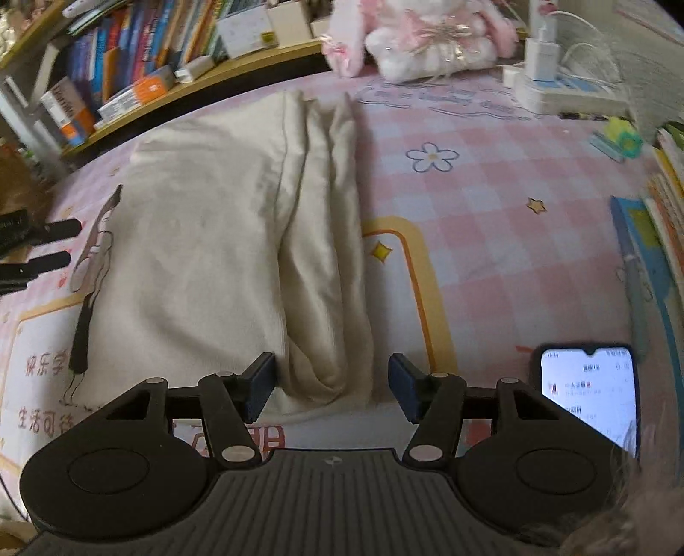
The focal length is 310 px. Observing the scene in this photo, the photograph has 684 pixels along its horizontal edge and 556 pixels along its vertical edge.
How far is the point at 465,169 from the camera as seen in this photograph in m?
0.222

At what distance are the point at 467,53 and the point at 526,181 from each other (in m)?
0.191

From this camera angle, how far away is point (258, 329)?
0.534 ft

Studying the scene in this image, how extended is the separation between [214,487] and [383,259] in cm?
17.0

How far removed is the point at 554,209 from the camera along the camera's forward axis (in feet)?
0.613

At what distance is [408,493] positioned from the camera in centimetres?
4.2

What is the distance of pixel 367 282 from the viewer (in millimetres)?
191

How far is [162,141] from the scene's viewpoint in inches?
11.85

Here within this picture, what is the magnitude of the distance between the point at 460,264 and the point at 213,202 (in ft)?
0.595

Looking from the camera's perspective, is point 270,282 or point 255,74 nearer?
point 270,282

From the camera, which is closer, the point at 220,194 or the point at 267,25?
the point at 220,194

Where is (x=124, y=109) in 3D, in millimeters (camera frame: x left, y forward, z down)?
(360, 409, -306)

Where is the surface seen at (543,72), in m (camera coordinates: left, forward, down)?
(-0.221, 0.220, -0.221)

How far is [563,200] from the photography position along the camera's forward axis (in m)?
0.189

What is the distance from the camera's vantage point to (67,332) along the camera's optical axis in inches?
9.07

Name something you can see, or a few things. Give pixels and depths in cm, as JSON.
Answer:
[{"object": "lit phone", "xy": [588, 394], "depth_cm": 11.6}, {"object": "cream garment", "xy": [205, 248], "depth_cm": 20.3}, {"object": "pink checked sheet", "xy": [492, 205], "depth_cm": 20.0}]

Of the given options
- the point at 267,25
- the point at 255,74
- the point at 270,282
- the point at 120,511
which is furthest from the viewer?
the point at 255,74

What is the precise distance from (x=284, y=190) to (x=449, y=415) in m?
0.192
